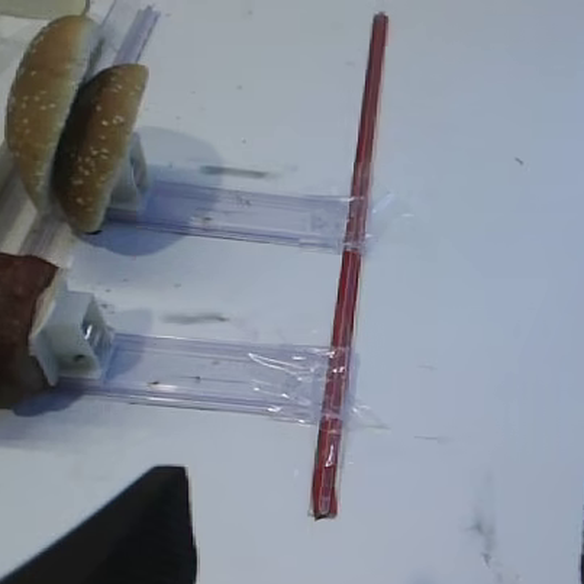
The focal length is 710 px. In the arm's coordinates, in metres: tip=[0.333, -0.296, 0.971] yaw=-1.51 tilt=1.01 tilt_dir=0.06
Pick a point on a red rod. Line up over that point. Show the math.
Red rod: pixel (354, 260)
Where the gripper would land: below the picture
Gap right in the picture ≈ -0.017 m
Gap up in the picture ≈ 0.216 m
Picture right, in the arm's axes = (cos(yaw), sin(yaw)) = (cos(-1.51), sin(-1.51)) = (0.061, -0.998)
Picture up, in the arm's axes = (-sin(yaw), cos(yaw)) = (0.998, 0.061)
Move = gap right × picture right + gap up × picture up = -0.017 × (0.061, -0.998) + 0.216 × (0.998, 0.061) = (0.215, 0.030) m
Goal = tip + move = (0.333, -0.296) + (0.215, 0.030) = (0.548, -0.266) m
Length of the move = √(0.215² + 0.030²) = 0.217 m
Lined up already (within 0.02 m)? 0.217 ≥ 0.02, so no
